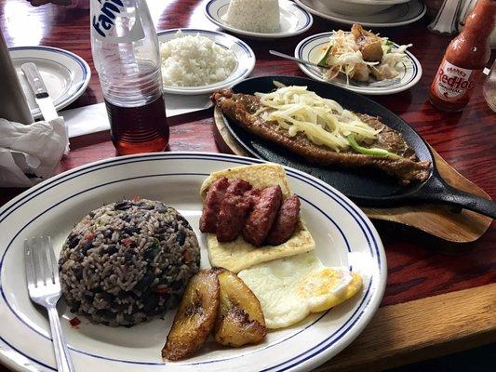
[INFO] the fried egg distance from lens: 562 millimetres.
[INFO] real-world larger the white dinner plate seen at (368,87)/the steak with onions: The steak with onions.
